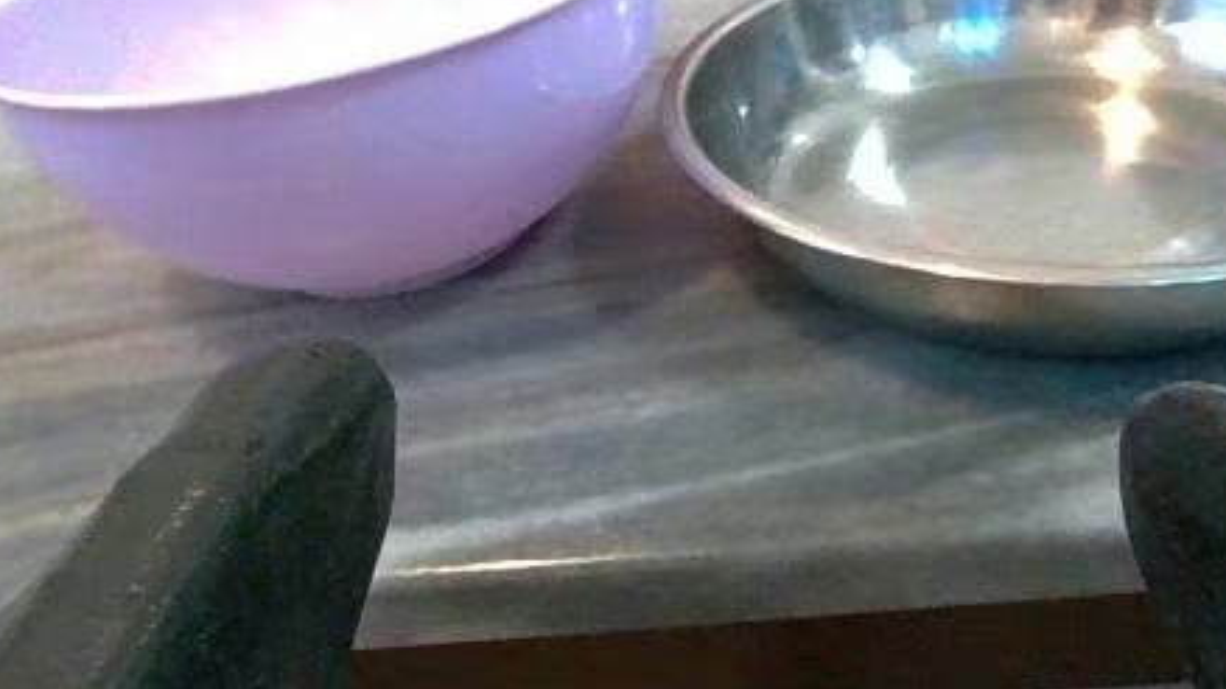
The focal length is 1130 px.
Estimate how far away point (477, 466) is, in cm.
19.6
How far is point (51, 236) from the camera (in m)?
0.289
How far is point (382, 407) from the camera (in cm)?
9.6
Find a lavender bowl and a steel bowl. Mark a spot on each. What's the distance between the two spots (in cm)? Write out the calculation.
Lavender bowl: at (340, 85), depth ≈ 18.1 cm
Steel bowl: at (1081, 147), depth ≈ 25.5 cm
Gap across the image ≈ 14.5 cm
Depth gap = 25.5 - 18.1 = 7.4 cm
Total distance = sqrt(gap across the image^2 + depth gap^2) = sqrt(14.5^2 + 7.4^2) = 16.3 cm
